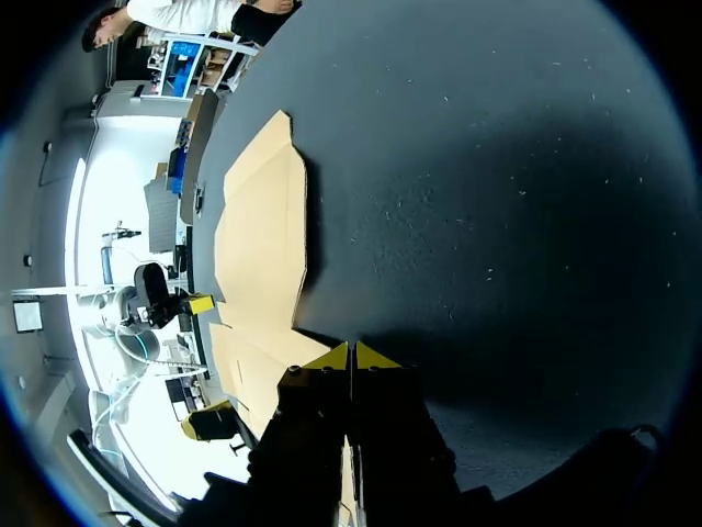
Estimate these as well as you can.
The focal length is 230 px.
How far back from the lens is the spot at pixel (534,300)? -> approx. 5.6 cm
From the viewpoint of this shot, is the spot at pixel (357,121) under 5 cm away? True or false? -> false
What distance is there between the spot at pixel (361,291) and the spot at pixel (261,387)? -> approx. 20.4 cm
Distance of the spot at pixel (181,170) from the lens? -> approx. 153.8 cm
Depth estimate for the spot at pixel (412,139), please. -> approx. 8.5 cm
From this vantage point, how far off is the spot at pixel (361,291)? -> approx. 10.9 cm
